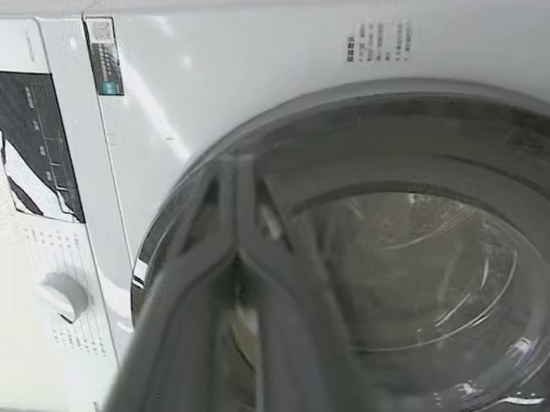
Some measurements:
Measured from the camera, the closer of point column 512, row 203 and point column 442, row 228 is point column 512, row 203.
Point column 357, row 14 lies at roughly 382 mm from the camera.
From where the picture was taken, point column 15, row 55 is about 426 mm away.
